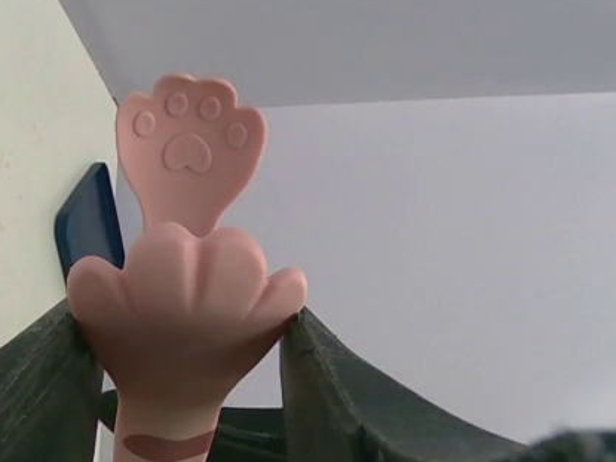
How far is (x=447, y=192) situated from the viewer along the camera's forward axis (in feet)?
3.049

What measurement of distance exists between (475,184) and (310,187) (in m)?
0.226

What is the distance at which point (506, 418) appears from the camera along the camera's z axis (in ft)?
2.711

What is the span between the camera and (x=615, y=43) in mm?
877

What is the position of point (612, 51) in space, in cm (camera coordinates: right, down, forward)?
(38.5, -23.1, 89.0)

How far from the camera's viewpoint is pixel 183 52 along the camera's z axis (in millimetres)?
838

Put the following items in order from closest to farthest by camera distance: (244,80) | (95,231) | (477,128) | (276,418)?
1. (276,418)
2. (95,231)
3. (244,80)
4. (477,128)

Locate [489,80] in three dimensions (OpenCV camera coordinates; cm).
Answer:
(24.7, -20.8, 94.1)

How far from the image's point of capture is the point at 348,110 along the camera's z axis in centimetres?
97.6

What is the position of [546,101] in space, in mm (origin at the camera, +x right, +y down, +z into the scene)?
(335, -184, 976)

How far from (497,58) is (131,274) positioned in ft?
2.806

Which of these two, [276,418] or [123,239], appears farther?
[123,239]

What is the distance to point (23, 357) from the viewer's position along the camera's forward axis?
0.319 feet

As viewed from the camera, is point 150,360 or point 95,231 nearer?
point 150,360

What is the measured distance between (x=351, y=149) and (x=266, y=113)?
0.457 ft

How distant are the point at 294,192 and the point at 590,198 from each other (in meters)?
0.395

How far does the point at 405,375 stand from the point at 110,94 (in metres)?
0.568

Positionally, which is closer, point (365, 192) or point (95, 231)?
point (95, 231)

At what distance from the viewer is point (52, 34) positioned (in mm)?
656

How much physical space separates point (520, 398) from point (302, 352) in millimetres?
788

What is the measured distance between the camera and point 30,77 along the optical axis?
0.594m

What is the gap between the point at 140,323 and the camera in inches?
4.81

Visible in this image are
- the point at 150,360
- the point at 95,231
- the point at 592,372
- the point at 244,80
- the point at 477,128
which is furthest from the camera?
the point at 477,128
